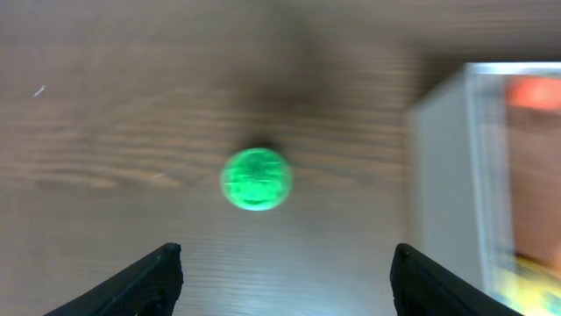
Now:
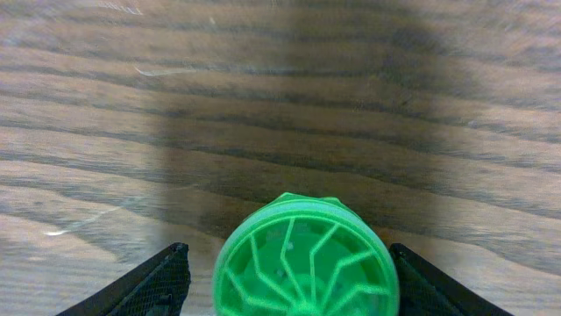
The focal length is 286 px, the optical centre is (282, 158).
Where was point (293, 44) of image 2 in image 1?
[249, 102]
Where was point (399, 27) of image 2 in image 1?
[286, 94]
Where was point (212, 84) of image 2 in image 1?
[219, 117]
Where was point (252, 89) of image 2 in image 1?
[234, 118]
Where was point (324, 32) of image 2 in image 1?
[260, 97]
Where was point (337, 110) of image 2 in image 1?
[266, 123]
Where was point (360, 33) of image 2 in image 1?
[272, 97]
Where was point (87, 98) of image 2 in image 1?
[171, 124]
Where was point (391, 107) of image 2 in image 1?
[285, 122]
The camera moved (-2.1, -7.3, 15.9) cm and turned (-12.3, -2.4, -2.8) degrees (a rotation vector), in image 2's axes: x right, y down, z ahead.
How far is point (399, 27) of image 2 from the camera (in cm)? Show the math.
Match in image 1: (286, 94)
Lens distortion: small
Without the rotation = (286, 94) rotated by (12.3, 2.4, 2.8) degrees = (304, 26)
Shift in x = 304 − 399 = -95 px
Pixels from centre = 304 − 282 = 22 px
Depth = (focal length × move right − pixels from centre × move ahead) ÷ shift = (286 × (-2.1) − 22 × 15.9) ÷ (-95) = (-600.6 − 349.8) ÷ (-95) = -950.4 ÷ (-95) = 10.0 cm
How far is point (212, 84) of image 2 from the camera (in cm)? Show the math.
Match in image 1: (219, 117)
Lens distortion: small
Without the rotation = (219, 117) rotated by (12.3, 2.4, 2.8) degrees = (232, 49)
Shift in y = 49 − 84 = -35 px
Pixels from centre = 49 − 158 = -109 px
Depth = (focal length × move down − pixels from centre × move ahead) ÷ shift = (286 × (-7.3) − (-109) × 15.9) ÷ (-35) = (-2087.8 − (-1733.1)) ÷ (-35) = -354.7 ÷ (-35) = 10.1 cm
